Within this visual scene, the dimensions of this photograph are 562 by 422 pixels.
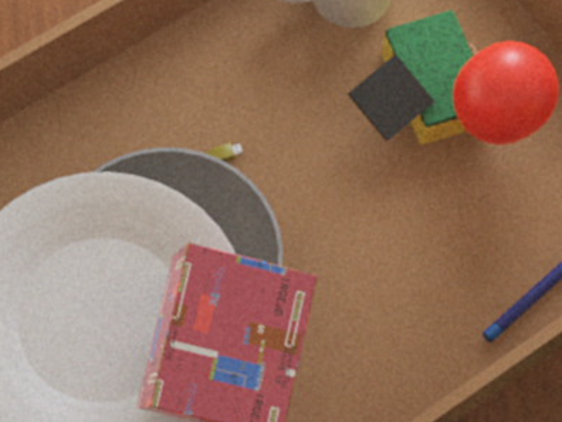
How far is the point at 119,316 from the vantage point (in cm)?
95.9

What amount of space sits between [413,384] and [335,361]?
0.195 feet

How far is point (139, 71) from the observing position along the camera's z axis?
1091mm

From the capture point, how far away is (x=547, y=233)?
41.30 inches

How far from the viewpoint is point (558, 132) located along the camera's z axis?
1083 millimetres

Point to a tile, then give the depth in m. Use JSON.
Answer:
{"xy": [390, 97], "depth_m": 1.039}

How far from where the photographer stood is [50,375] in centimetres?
94.4

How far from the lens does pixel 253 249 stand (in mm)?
1018

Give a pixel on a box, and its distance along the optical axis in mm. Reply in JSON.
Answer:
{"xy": [227, 341], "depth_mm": 863}

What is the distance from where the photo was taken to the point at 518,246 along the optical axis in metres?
1.04

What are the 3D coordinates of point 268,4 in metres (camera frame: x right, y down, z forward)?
(-0.010, -0.168, 1.119)

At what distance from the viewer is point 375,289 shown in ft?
3.37

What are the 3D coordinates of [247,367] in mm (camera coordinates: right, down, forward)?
(-21, 99, 863)
